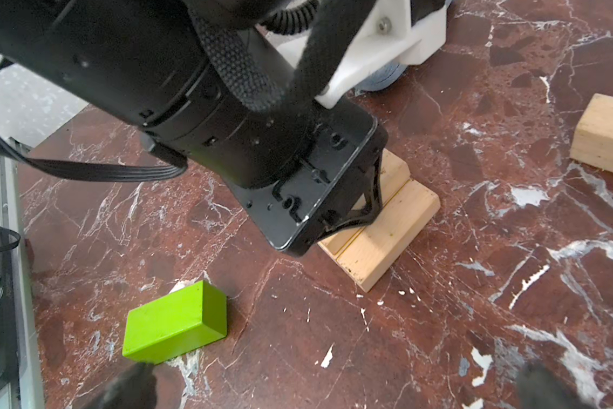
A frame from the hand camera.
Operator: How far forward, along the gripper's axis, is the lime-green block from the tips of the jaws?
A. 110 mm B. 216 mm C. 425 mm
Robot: A.
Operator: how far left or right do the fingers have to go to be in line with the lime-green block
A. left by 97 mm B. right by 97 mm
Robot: A.
